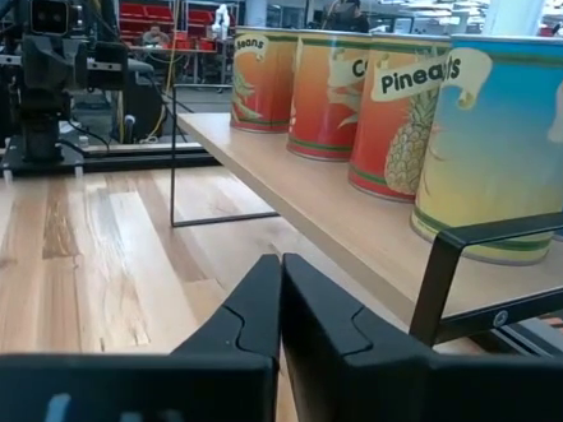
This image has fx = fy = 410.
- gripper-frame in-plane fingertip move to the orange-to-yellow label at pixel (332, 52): 0.06 meters to the right; 0.05 meters up
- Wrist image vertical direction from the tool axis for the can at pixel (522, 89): Up
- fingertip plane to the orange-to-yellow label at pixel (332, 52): 0.24 meters
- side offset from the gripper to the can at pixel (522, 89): 0.11 meters to the right
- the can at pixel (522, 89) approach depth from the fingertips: 0.08 meters
